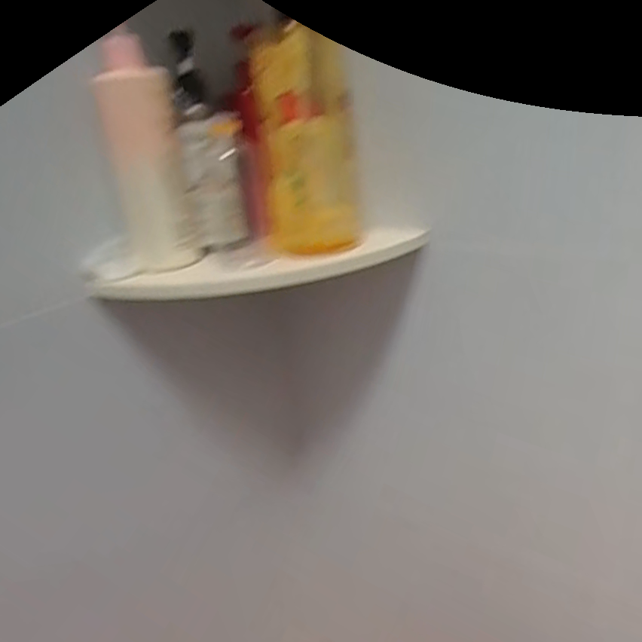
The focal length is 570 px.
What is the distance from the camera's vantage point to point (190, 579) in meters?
0.813

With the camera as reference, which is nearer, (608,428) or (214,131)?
(214,131)

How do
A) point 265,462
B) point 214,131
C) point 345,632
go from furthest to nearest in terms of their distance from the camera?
point 345,632 > point 265,462 > point 214,131

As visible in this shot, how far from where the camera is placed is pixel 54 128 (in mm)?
498

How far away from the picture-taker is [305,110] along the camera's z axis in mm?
560

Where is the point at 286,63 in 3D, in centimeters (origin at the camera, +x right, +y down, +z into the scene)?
(-3.1, -22.9, 50.7)

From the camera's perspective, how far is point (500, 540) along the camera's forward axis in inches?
42.05

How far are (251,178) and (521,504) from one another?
0.803 meters

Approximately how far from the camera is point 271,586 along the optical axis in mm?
919

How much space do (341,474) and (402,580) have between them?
0.245 metres

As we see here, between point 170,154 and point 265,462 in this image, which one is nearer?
point 170,154

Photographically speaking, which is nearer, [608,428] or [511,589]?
[608,428]

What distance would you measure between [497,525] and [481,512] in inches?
1.50

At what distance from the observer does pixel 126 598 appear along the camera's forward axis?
2.376ft

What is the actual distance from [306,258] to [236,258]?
0.069 meters

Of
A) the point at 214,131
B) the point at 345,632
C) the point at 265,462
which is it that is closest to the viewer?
the point at 214,131

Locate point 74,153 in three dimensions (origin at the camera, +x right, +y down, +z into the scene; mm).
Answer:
(-228, -155, 525)

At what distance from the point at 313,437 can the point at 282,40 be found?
61.6cm

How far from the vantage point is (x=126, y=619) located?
2.391 feet

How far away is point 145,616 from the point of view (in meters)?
0.756

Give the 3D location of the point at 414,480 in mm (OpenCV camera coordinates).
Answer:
(171, 292, 1044)

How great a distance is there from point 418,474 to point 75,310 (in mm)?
705

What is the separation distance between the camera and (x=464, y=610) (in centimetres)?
105.4
